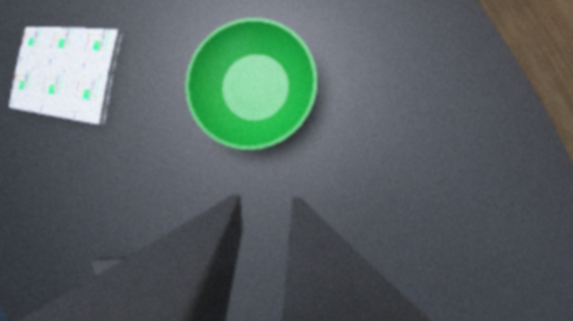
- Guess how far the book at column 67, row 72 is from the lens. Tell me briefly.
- About 425 mm from the camera.
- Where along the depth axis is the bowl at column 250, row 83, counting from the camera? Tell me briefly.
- 410 mm or so.
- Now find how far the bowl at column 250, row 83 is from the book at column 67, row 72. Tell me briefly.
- Roughly 249 mm in a straight line.
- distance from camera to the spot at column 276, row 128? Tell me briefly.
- Roughly 394 mm from the viewpoint.
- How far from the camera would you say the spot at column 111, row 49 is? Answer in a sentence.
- The spot at column 111, row 49 sits about 417 mm away.
